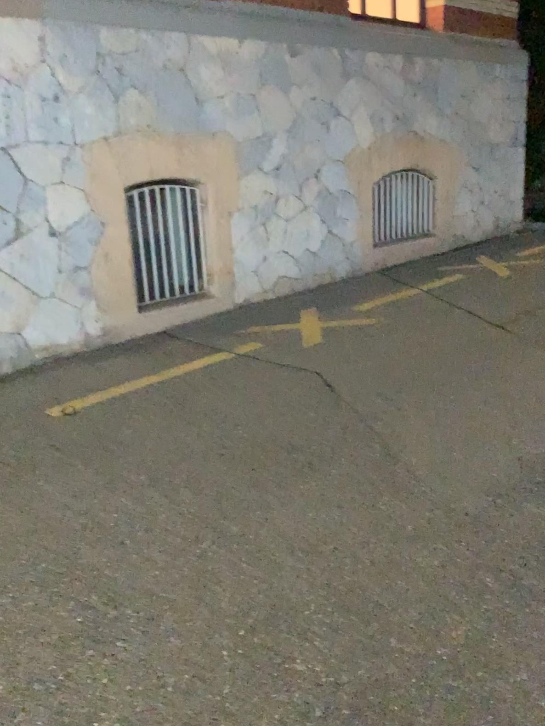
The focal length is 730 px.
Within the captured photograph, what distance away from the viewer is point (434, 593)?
2532mm

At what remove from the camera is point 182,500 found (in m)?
3.28

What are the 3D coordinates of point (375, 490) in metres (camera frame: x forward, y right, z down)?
(3.29, 0.46, 0.57)

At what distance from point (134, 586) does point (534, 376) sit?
2.87 m

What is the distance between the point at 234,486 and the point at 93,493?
2.17 feet

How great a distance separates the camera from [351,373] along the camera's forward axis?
4796 mm

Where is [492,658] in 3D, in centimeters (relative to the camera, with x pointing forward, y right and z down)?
(221, 66, 89)

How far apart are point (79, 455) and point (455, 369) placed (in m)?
2.39

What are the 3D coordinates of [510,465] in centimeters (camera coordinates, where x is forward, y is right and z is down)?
(342, 111, 48)

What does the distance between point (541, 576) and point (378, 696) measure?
33.0 inches

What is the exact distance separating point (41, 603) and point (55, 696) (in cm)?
50

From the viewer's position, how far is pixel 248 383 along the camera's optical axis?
15.6 feet

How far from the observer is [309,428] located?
3996 mm

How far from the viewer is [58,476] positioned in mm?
3621

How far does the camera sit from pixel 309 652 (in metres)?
2.28

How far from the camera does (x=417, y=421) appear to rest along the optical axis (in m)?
4.00

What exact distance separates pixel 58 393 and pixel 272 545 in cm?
257

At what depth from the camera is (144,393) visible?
15.5ft
